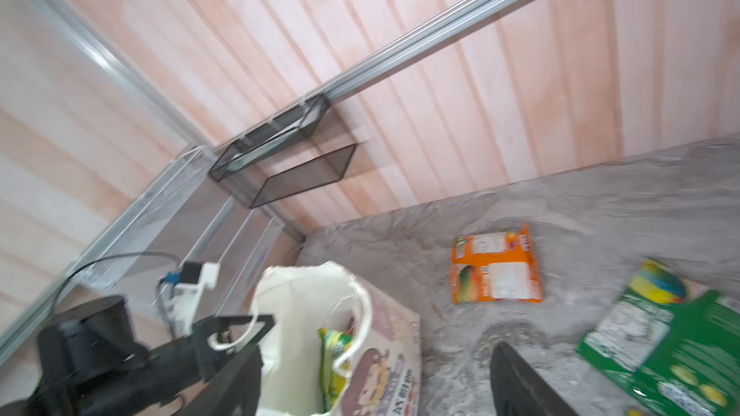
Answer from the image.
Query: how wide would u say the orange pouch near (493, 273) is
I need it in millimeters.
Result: roughly 156 mm
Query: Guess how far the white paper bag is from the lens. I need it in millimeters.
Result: Estimated at 468 mm.
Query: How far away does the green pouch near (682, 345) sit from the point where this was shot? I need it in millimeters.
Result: 339 mm or so.
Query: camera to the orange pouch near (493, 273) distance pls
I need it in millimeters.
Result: It's roughly 523 mm from the lens.
